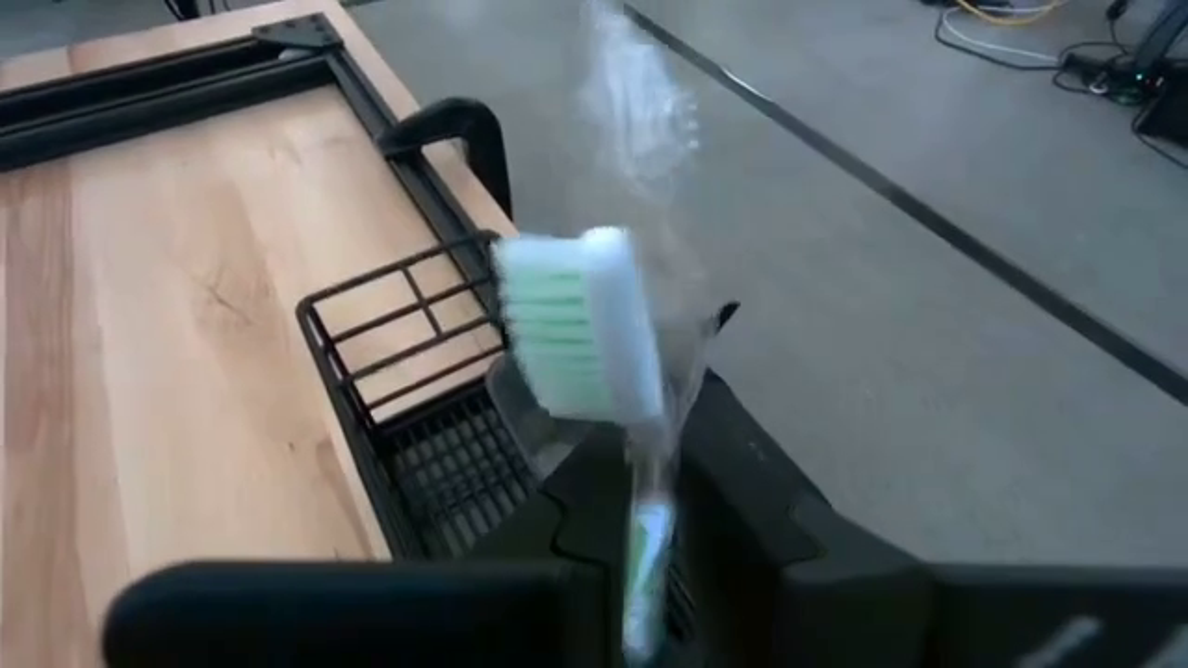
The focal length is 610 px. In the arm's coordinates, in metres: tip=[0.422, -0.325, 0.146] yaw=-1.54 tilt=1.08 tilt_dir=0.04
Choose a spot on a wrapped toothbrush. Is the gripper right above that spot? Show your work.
Wrapped toothbrush: at (589, 331)
Spot straight below the gripper: (623, 656)
Offset right in the picture: about -0.011 m
Offset up in the picture: about -0.002 m
Picture right, in the arm's axes = (cos(yaw), sin(yaw)) = (cos(-1.54), sin(-1.54)) = (0.031, -1.000)
Picture up, in the arm's axes = (-sin(yaw), cos(yaw)) = (1.000, 0.031)
Move = offset right * picture right + offset up * picture up = -0.011 * (0.031, -1.000) + (-0.002) * (1.000, 0.031) = (-0.002, 0.011) m
Target = tip + move = (0.422, -0.325) + (-0.002, 0.011) = (0.420, -0.314) m
Distance to move = sqrt((-0.002)^2 + 0.011^2) = 0.011 m
Lined up (within 0.02 m)? 0.011 < 0.02, so yes
